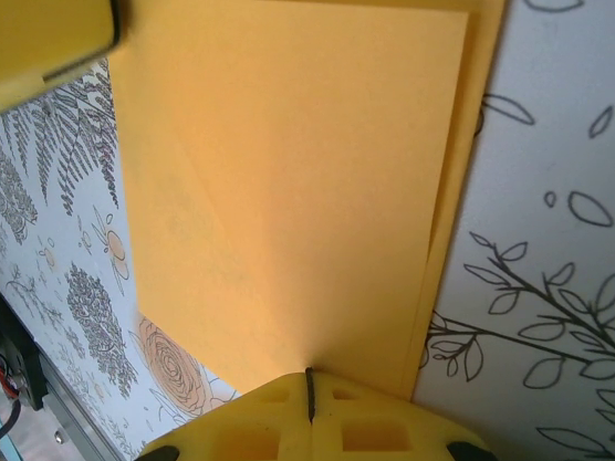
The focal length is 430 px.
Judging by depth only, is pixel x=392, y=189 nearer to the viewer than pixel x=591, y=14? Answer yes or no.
no

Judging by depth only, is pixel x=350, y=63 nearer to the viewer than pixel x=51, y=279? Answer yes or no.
yes

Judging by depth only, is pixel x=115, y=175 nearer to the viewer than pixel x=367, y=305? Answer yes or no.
no

